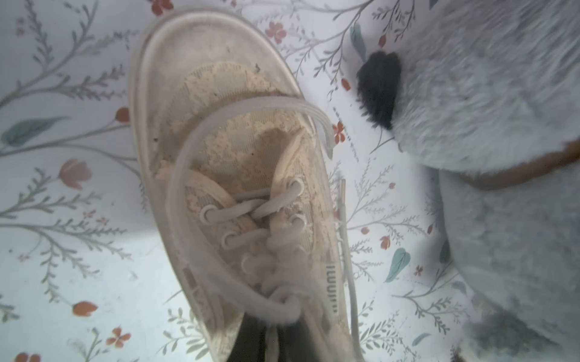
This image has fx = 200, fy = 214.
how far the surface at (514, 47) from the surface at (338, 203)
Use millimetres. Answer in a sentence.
Measured in 3D, the distance from the surface at (514, 47) to the surface at (338, 203) is 113 millimeters.
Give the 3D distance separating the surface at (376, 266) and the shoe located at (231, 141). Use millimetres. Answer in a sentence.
The estimated distance from the shoe located at (231, 141) to the surface at (376, 266) is 150 millimeters.
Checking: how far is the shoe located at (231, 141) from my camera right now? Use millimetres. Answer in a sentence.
The estimated depth of the shoe located at (231, 141) from the camera is 113 millimeters.
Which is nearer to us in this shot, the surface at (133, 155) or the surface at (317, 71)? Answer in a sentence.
Of the surface at (133, 155) and the surface at (317, 71), the one in front from the camera's view is the surface at (133, 155).
